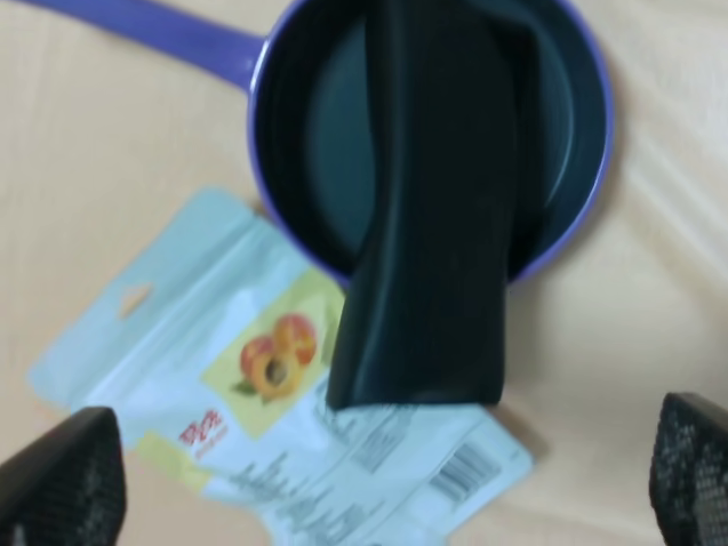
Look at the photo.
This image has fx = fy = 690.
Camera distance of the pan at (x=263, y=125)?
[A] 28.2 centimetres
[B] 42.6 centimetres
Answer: A
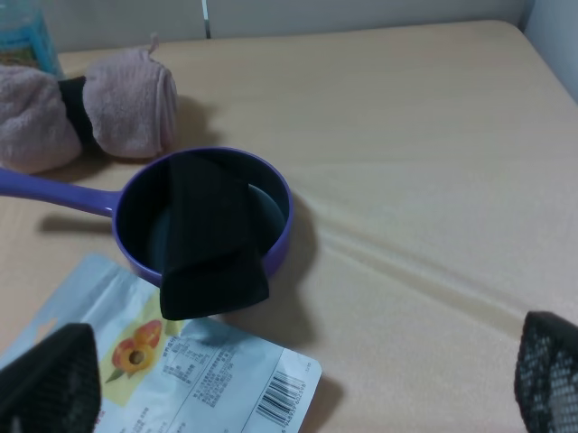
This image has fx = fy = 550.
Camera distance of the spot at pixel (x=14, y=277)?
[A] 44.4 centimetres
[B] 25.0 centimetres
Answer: A
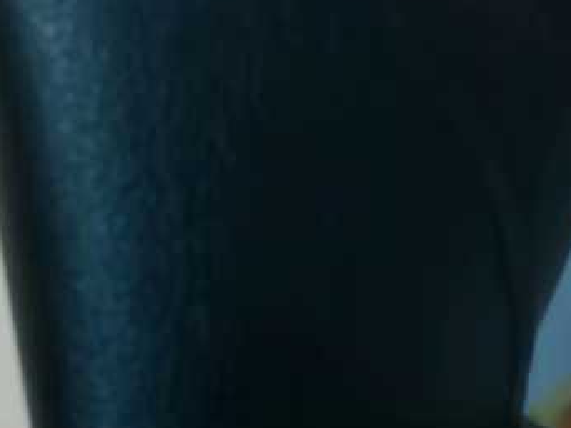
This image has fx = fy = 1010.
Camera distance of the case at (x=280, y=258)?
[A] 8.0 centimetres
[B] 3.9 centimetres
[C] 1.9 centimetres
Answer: A
